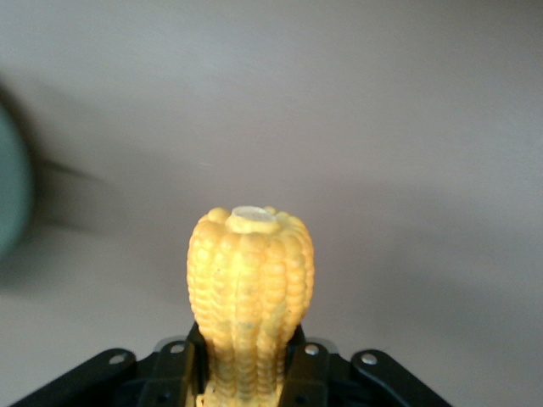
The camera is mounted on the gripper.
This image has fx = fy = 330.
Could you estimate how far pixel column 458, row 321 is from the camera in cm? Return JSON.
=> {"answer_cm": 32.5}
what depth is pixel column 209, row 344 at
I need it in cm. Return JSON.
=> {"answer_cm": 13.2}
So which is further, pixel column 479, row 247 or pixel column 300, row 266? Return JSON.
=> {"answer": "pixel column 479, row 247"}
Checking: how far is pixel column 421, row 227 from my camera right now in cm? Return JSON.
=> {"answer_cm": 30.7}
Where along the depth axis is pixel column 125, row 242, counting from the camera in cm? Return JSON.
=> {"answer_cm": 35.9}
Checking: how far is pixel column 362, row 274 from my camera right now in cm? Return JSON.
=> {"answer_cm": 32.7}
Checking: how far is pixel column 458, row 321 from pixel column 125, row 242 in cm? Return JSON.
=> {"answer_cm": 35.6}
